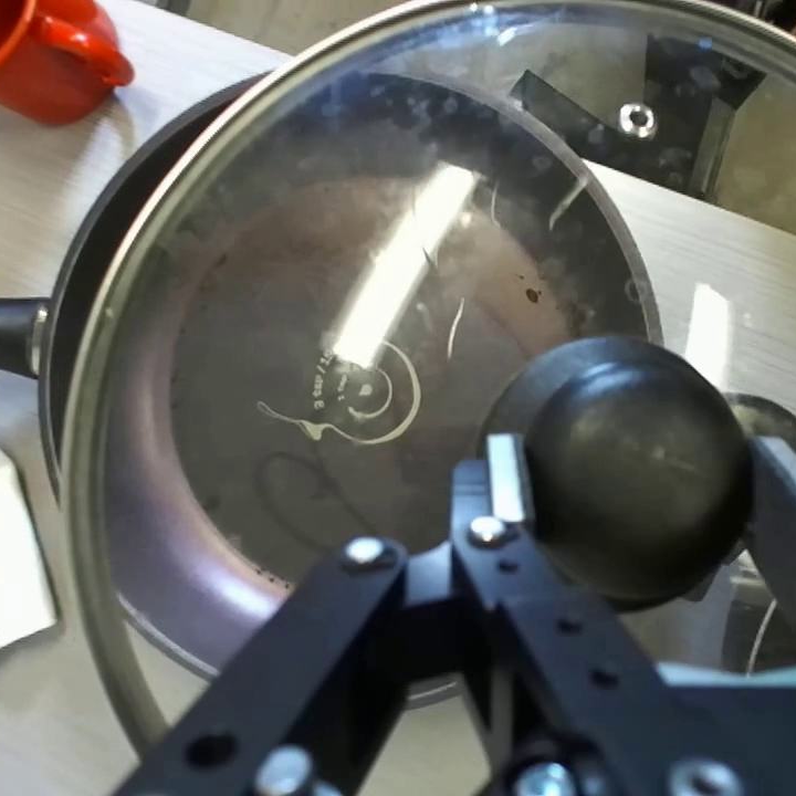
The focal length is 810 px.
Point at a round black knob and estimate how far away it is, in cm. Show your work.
Pixel: (627, 423)
Endpoints: (572, 343), (689, 588)
Size in the image = √((689 − 572)² + (588 − 343)²) = 272 px
Physical size ≈ 5.5 cm
Distance from the camera = focal length × physical size ÷ size in the image = 810 × 5.5 ÷ 272 = 16.4 cm
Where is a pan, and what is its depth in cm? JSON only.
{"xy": [287, 446], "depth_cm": 21.4}
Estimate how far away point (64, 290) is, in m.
0.418
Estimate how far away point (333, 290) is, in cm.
21.1
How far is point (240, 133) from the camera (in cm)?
19.9
